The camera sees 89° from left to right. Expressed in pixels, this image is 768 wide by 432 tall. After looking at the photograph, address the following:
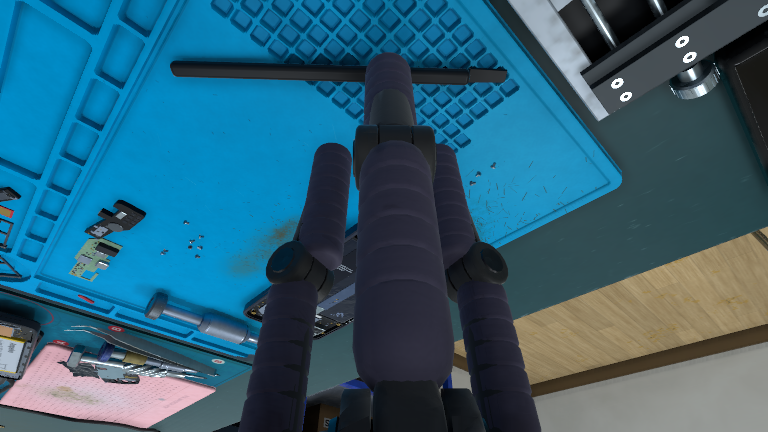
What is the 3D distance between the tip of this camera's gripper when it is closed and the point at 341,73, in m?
0.047

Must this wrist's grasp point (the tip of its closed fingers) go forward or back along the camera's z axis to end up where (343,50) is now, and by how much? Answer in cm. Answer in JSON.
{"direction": "forward", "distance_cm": 2.5}

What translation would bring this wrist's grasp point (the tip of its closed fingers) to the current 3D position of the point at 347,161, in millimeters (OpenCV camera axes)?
(-14, 2, 8)

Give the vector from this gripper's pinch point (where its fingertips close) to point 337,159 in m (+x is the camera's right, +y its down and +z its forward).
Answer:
(-0.017, 0.001, 0.005)

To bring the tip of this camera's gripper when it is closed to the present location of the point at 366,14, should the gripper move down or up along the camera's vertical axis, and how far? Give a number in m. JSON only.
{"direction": "up", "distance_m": 0.053}

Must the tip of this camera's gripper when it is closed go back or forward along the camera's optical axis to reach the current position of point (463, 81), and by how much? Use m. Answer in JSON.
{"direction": "forward", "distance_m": 0.027}

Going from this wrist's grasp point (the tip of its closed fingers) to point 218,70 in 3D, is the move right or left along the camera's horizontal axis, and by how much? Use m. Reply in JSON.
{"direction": "left", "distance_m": 0.067}

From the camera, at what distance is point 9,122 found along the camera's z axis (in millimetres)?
181

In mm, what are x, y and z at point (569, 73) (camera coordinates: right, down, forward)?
(72, -55, 151)

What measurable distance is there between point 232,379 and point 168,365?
82 mm

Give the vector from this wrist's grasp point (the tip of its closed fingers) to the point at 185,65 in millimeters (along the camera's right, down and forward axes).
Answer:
(-79, -39, 25)

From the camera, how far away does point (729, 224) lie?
234 mm

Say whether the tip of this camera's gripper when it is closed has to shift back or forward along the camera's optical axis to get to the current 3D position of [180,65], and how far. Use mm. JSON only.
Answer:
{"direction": "forward", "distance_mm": 25}

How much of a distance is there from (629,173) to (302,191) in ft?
0.570

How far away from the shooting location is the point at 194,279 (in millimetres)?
281

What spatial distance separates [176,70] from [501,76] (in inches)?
5.13

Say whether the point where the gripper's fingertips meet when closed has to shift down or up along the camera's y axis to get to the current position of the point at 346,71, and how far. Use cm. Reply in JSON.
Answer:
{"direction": "up", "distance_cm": 3.7}

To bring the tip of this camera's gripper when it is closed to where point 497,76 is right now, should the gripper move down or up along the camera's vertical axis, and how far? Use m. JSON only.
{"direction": "up", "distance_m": 0.036}

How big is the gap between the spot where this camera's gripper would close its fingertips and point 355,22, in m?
0.056

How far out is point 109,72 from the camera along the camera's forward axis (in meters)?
0.161
